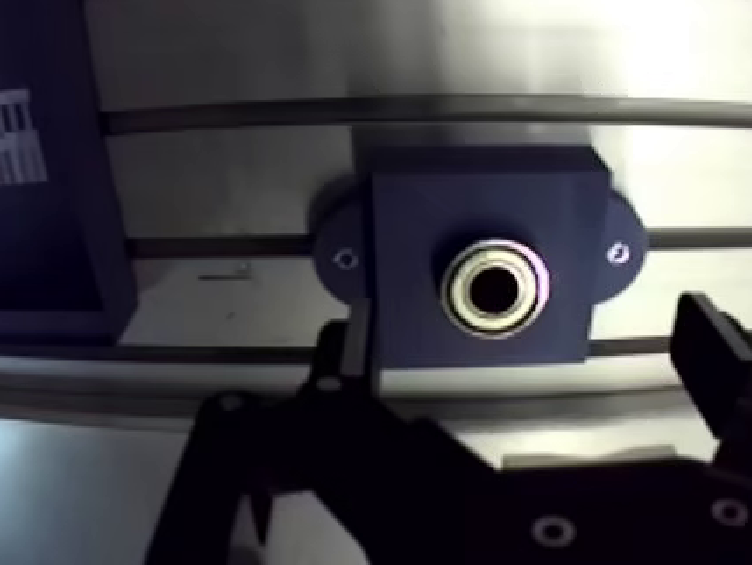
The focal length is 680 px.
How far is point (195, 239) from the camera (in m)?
0.24
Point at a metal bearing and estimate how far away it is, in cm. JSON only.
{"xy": [495, 285], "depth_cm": 21.6}
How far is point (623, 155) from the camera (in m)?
0.23
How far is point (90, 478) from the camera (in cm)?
28.6
